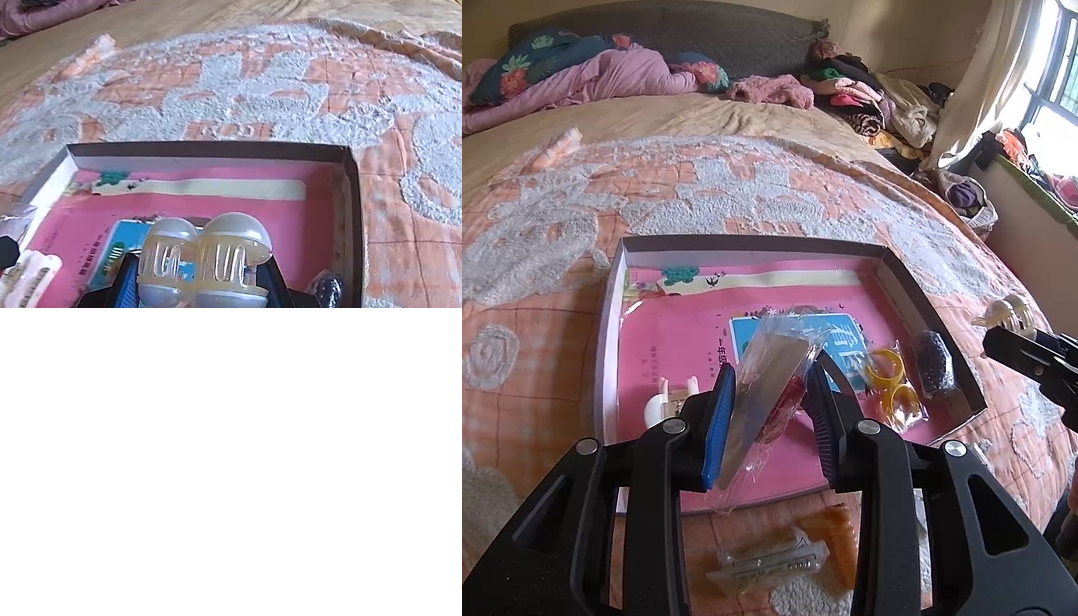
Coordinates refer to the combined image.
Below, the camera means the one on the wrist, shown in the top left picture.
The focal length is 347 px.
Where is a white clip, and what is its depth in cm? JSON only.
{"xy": [30, 288], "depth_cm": 25.2}
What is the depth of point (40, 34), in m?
1.28
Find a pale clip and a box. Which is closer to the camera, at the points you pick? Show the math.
Pale clip: at (204, 265), depth: about 11.0 cm
Box: at (351, 213), depth: about 24.6 cm
Comparison: 11.0 < 24.6
Closer to the camera: pale clip
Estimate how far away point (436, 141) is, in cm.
30.9
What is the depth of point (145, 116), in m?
0.45
